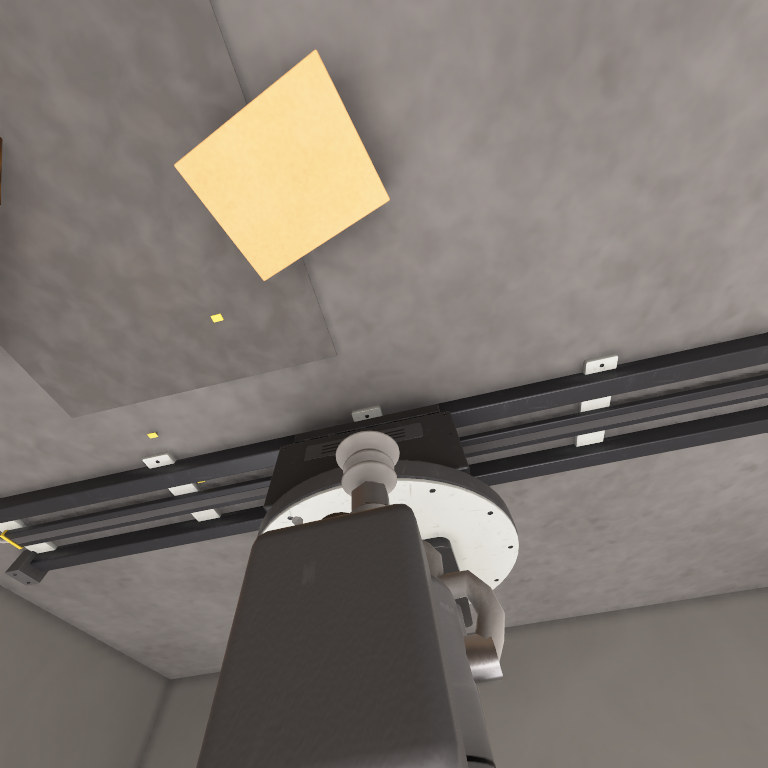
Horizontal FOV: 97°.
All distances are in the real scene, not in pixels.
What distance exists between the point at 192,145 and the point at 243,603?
0.555 m

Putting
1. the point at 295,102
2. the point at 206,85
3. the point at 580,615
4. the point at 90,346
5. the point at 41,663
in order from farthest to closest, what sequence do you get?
the point at 580,615 > the point at 41,663 > the point at 90,346 > the point at 206,85 > the point at 295,102

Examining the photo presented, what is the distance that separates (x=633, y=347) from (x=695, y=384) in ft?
0.634

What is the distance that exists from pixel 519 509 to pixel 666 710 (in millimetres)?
878

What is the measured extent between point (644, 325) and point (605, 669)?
1257 mm

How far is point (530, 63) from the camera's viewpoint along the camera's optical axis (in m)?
0.408

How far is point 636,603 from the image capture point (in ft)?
4.154

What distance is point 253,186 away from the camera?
36.2 cm

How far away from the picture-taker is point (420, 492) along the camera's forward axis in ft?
1.500

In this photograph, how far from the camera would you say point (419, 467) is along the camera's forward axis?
464 mm

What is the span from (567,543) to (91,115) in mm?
1351

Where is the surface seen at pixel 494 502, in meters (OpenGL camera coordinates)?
(0.160, -0.172, -0.489)

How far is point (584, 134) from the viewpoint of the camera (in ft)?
1.478

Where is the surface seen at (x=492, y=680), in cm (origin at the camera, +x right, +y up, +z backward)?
(2.3, -6.2, -7.1)

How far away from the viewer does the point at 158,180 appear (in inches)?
17.76

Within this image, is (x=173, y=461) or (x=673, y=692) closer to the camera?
(x=173, y=461)

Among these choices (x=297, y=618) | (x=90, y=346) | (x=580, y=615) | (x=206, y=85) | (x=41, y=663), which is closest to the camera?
(x=297, y=618)

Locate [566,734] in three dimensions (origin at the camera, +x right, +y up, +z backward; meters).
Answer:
(0.576, -1.107, -1.066)

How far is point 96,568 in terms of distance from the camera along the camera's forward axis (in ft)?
3.140

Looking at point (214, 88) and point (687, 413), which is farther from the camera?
point (687, 413)

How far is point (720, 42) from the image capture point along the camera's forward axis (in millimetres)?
407

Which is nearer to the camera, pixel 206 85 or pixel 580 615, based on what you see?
pixel 206 85

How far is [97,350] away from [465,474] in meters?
0.648
